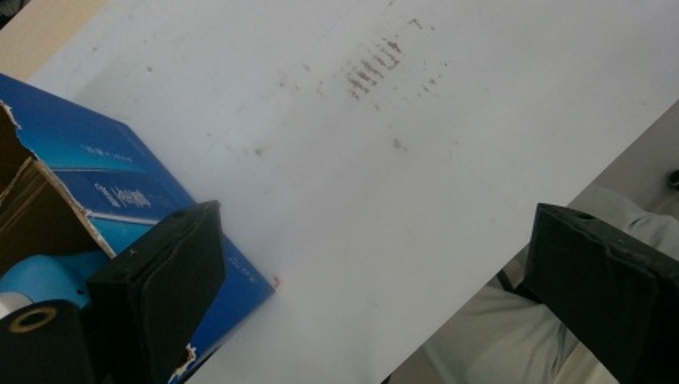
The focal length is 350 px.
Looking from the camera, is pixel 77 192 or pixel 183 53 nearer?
pixel 77 192

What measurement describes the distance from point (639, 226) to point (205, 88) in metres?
0.560

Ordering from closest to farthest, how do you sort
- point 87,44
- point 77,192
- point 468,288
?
point 77,192 → point 468,288 → point 87,44

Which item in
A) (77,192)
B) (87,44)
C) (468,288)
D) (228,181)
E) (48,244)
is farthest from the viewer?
(87,44)

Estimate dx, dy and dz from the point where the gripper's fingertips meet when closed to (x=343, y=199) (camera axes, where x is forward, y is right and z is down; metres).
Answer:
(0.241, -0.005, 0.001)

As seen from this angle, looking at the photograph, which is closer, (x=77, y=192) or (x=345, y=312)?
(x=77, y=192)

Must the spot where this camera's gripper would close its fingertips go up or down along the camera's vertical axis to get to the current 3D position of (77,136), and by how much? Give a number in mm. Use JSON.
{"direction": "up", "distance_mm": 49}

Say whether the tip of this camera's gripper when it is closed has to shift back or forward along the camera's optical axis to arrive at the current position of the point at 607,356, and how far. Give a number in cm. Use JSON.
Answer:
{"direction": "back", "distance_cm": 4.3}

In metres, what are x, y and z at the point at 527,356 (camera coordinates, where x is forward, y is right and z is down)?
(0.442, 0.244, 0.212)

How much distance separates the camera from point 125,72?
38.0cm

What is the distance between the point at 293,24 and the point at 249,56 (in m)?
0.059

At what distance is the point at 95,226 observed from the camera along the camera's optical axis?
0.664ft

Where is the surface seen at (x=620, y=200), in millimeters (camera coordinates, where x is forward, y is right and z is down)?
(468, 385, 13)

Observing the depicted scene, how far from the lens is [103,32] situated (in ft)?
1.267

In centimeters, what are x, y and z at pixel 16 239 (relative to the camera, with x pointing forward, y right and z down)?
(24.0, -22.4, 3.3)

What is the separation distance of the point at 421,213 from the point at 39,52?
0.462 metres

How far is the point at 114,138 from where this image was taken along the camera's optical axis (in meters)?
0.317

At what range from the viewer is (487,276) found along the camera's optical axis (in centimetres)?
33.8

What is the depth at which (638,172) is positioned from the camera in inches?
36.06

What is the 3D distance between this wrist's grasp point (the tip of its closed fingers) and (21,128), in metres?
0.236

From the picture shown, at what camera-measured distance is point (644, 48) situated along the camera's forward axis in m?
0.345

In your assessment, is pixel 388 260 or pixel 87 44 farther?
pixel 87 44

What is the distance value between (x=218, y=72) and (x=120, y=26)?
0.129 meters

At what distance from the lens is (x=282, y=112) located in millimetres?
365

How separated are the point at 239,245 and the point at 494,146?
0.912ft

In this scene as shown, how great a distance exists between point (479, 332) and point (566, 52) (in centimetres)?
35.8

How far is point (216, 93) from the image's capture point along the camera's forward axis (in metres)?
0.371
